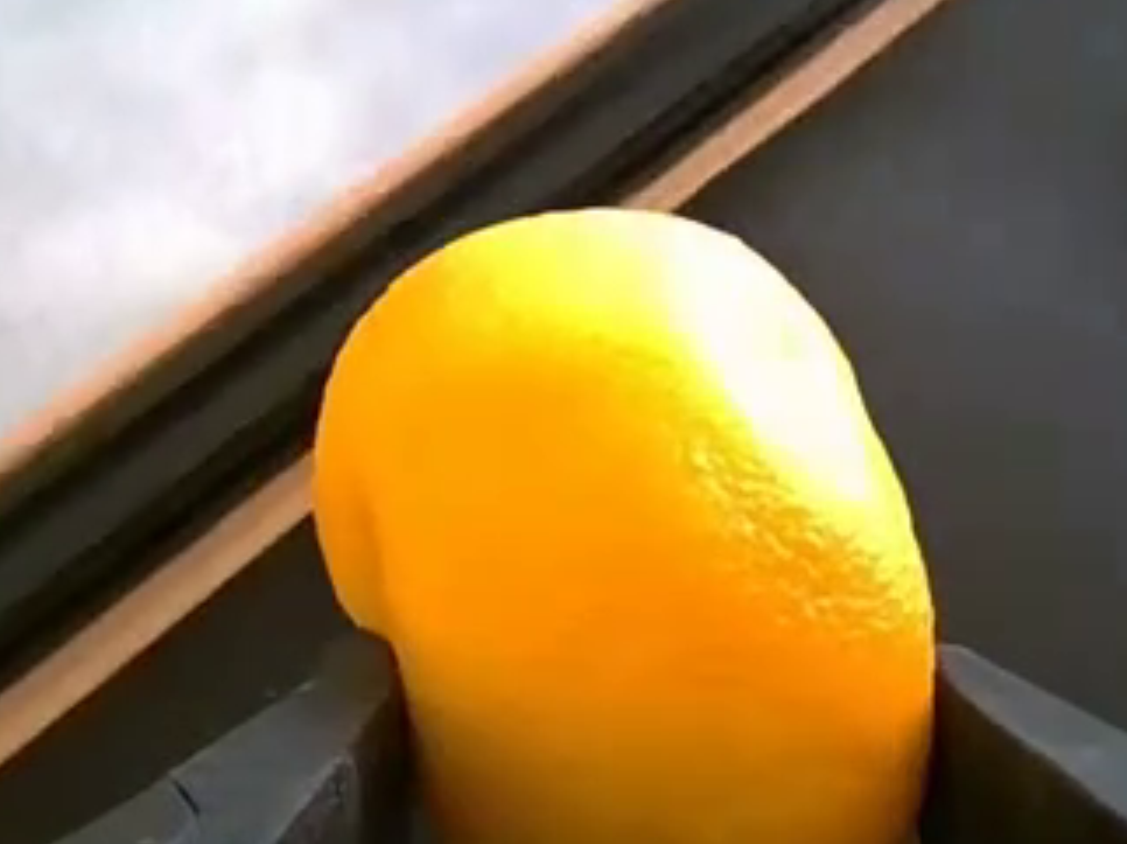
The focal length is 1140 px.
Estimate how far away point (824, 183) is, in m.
0.214
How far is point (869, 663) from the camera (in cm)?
9.1
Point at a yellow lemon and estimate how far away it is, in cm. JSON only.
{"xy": [614, 527], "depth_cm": 8.9}
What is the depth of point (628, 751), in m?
0.089
